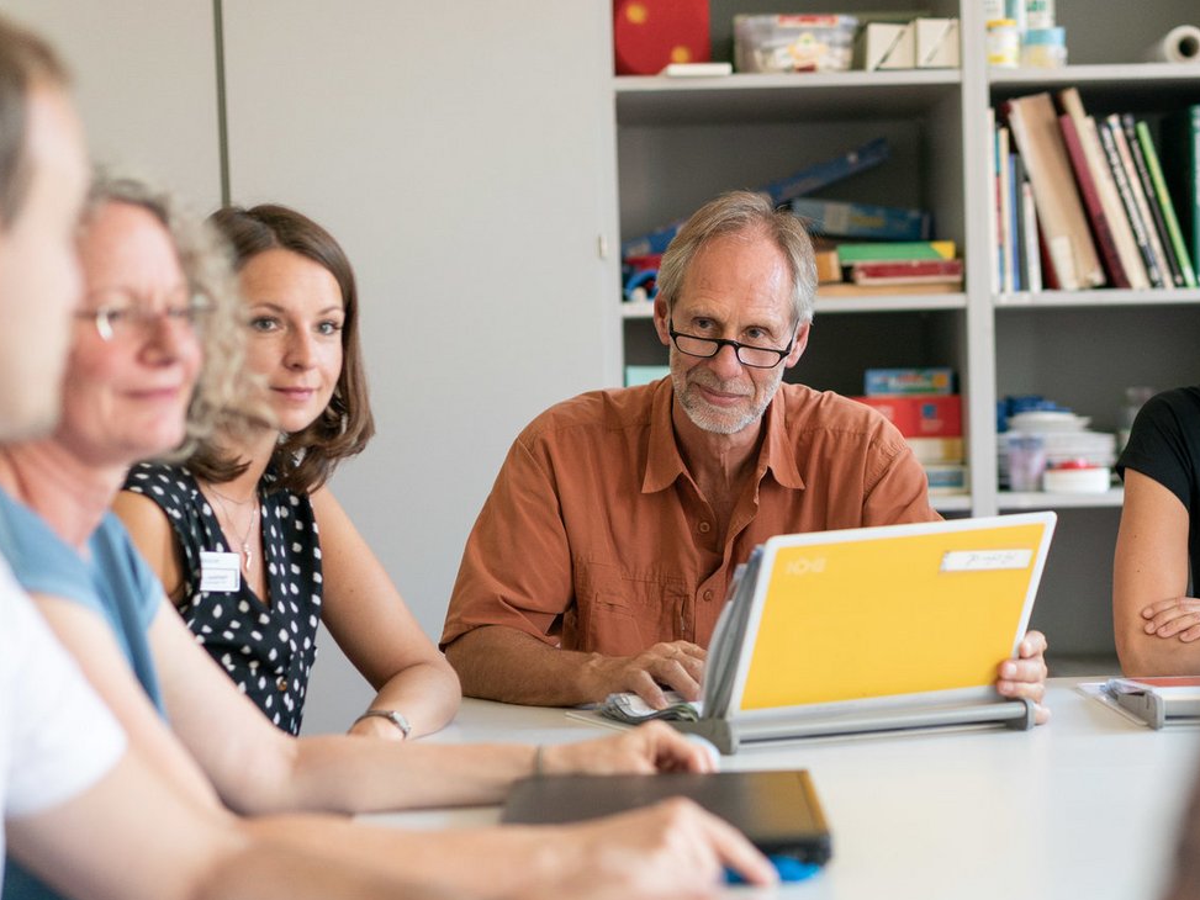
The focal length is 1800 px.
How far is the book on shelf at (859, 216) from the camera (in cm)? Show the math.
Opposite edges: (790, 208), (931, 224)
Physical size ≈ 27.0 cm
Size in the image = √((931 − 790)² + (224 − 208)²) = 142 px
Distance = focal length × physical size / size in the image = 1800 × 27.0 / 142 = 342.3 cm
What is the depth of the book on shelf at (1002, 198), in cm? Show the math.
Opposite edges: (1000, 125), (1007, 293)
Physical size ≈ 31.1 cm
Size in the image = √((1007 − 1000)² + (293 − 125)²) = 168 px
Distance = focal length × physical size / size in the image = 1800 × 31.1 / 168 = 333.2 cm
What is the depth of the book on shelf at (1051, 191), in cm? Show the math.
Opposite edges: (1026, 95), (1083, 288)
Physical size ≈ 37.3 cm
Size in the image = √((1083 − 1026)² + (288 − 95)²) = 201 px
Distance = focal length × physical size / size in the image = 1800 × 37.3 / 201 = 334.0 cm
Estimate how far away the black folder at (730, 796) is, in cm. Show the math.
Opposite edges: (510, 788), (830, 829)
Physical size ≈ 25.4 cm
Size in the image = √((830 − 510)² + (829 − 788)²) = 323 px
Distance = focal length × physical size / size in the image = 1800 × 25.4 / 323 = 141.5 cm
